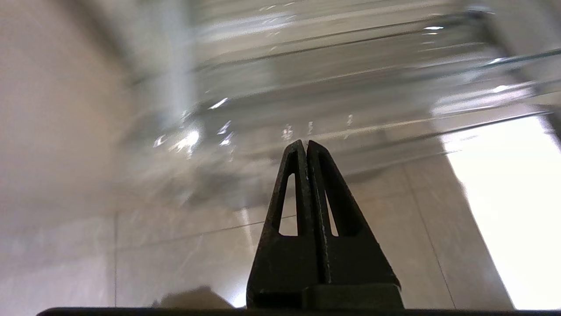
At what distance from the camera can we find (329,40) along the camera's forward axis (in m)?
0.45

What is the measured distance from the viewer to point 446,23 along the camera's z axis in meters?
0.45

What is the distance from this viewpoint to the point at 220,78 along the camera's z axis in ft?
1.50

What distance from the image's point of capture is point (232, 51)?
437mm

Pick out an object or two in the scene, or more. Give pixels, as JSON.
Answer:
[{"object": "tiled floor", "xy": [175, 259]}, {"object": "blurred clear fridge drawer", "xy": [333, 79]}]

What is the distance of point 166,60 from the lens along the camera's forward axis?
0.43m

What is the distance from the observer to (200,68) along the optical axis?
44.9cm
